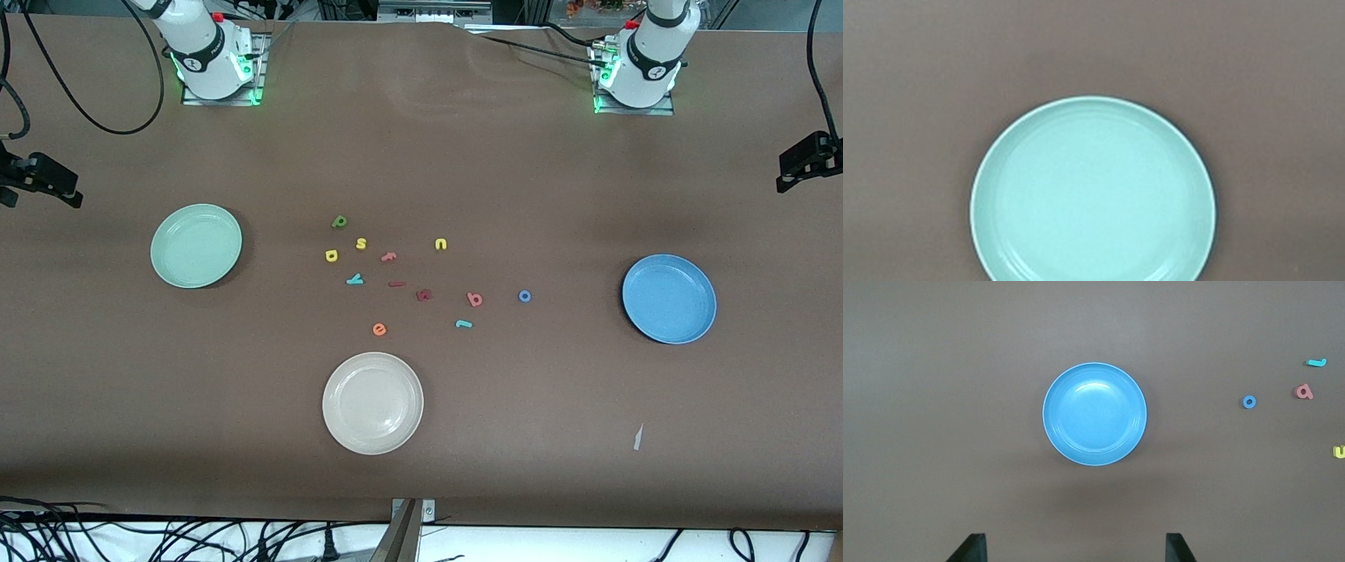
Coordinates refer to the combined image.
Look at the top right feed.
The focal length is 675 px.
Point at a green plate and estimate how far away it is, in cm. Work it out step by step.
Pixel: (1094, 214)
Endpoints: (970, 214), (1215, 214)
Span in the image = 1215 - 970 = 245 px
Physical span: about 20.0 cm
Distance from the camera = focal length * physical span / span in the image = 675 * 20.0 / 245 = 55.1 cm
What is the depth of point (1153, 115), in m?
0.534
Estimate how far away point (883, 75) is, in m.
0.561
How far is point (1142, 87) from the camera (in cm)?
55.4
